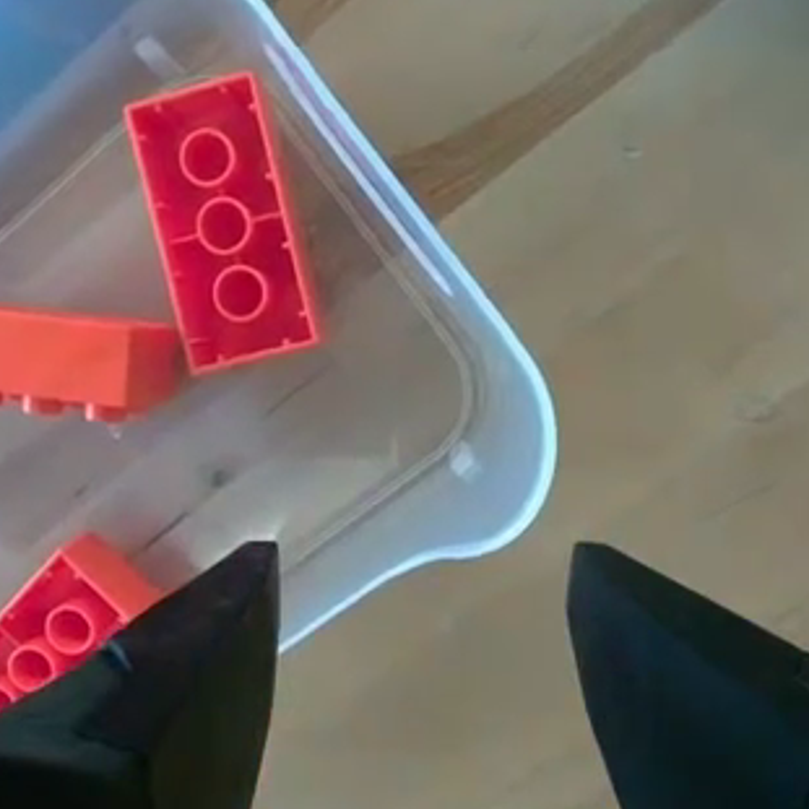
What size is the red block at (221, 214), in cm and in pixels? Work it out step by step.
Actual size ≈ 6.5 cm
Edges: (189, 89), (258, 358)
Size in pixels = √((258 − 189)² + (358 − 89)²) = 278 px
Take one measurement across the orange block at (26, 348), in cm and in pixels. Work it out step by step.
Actual size ≈ 2.4 cm
Edges: (21, 407), (31, 309)
Size in pixels = √((31 − 21)² + (407 − 309)²) = 99 px
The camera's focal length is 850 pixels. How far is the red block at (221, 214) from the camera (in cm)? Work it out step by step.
Depth = focal length × actual size / size in pixels = 850 × 6.5 / 278 = 19.9 cm
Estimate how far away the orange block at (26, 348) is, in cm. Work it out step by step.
Depth = focal length × actual size / size in pixels = 850 × 2.4 / 99 = 20.6 cm
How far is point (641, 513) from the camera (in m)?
0.217
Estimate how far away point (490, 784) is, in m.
0.230
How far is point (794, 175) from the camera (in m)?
0.202
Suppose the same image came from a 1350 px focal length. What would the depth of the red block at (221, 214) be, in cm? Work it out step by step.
Depth = focal length × actual size / size in pixels = 1350 × 6.5 / 278 = 31.6 cm
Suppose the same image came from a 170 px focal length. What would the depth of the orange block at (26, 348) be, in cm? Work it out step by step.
Depth = focal length × actual size / size in pixels = 170 × 2.4 / 99 = 4.1 cm
